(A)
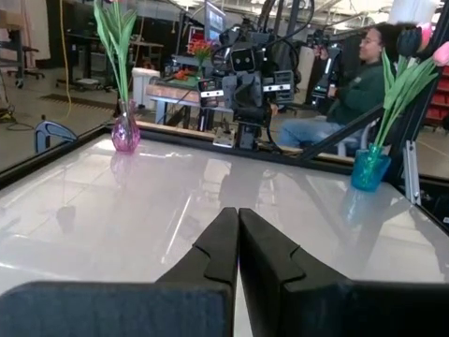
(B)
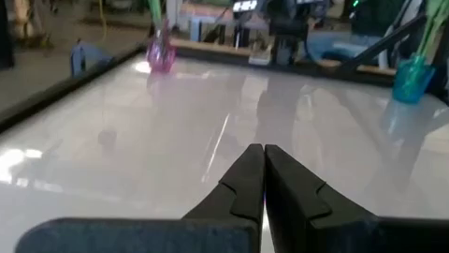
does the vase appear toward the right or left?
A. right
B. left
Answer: A.
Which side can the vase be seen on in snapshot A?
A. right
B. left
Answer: A.
